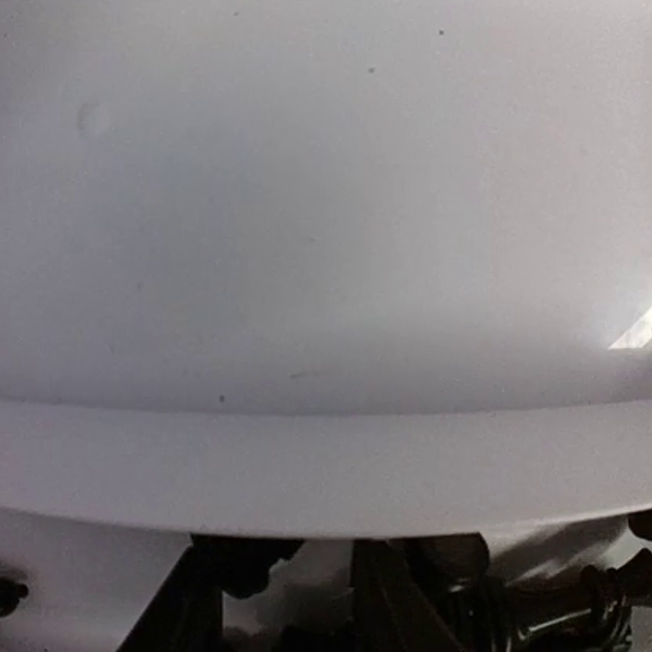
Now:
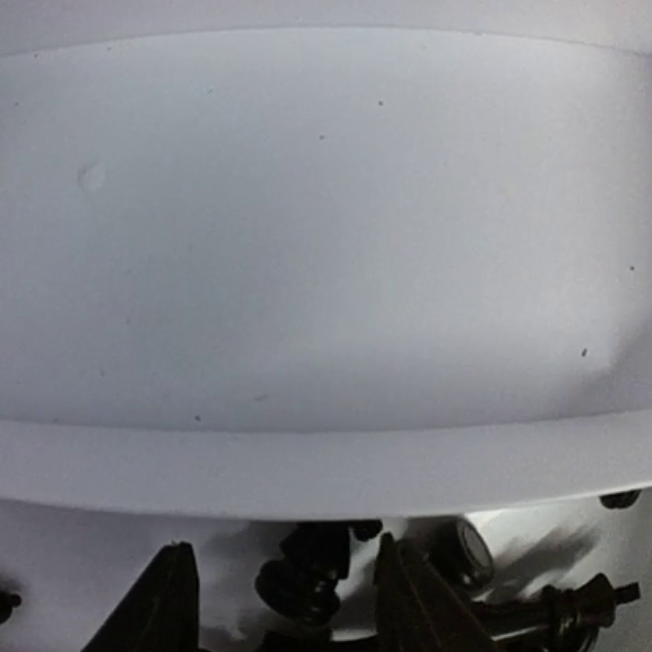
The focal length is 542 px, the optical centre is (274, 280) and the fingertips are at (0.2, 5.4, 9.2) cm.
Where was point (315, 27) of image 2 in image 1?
out of view
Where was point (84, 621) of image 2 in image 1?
[97, 610]
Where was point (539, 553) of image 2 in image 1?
[582, 526]
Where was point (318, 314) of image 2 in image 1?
[362, 280]
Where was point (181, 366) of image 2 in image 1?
[203, 339]
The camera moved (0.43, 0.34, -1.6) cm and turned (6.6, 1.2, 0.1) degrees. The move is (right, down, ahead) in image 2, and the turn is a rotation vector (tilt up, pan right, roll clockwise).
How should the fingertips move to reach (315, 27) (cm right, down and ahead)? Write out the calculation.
Same point in image 1: out of view, so can't triangulate
Estimated depth ≈ 9.5 cm
Right of the camera ≈ 0.8 cm
Down from the camera ≈ -4.8 cm
From the fingertips = (right, down, depth) - fingertips = (0.8, -4.8, 9.5) - (0.2, 5.4, 9.2) = (0.6, -10.2, 0.3) cm
Between the fingers? no
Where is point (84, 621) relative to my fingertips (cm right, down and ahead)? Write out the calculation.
Same point in image 1: (97, 610)
Lens distortion: large, but it has little effect on this depth
With the camera's turn undone = (97, 610) rotated by (-6.6, -1.2, -0.1) degrees = (70, 706)
Parallax in y = 706 - 621 = 85 px
Pixels from centre = 706 - 280 = 426 px
Depth = (focal length · move down - pixels from centre · move ahead) / parallax = (542 · 0.34 - 426 · (-1.6)) / 85 = (184.28 - (-681.6)) / 85 = 865.88 / 85 = 10.2 cm
Right of the camera ≈ -4.4 cm
Down from the camera ≈ 7.8 cm
From the fingertips = (right, down, depth) - fingertips = (-4.4, 7.8, 10.2) - (0.2, 5.4, 9.2) = (-4.6, 2.4, 1.0) cm
Between the fingers? no
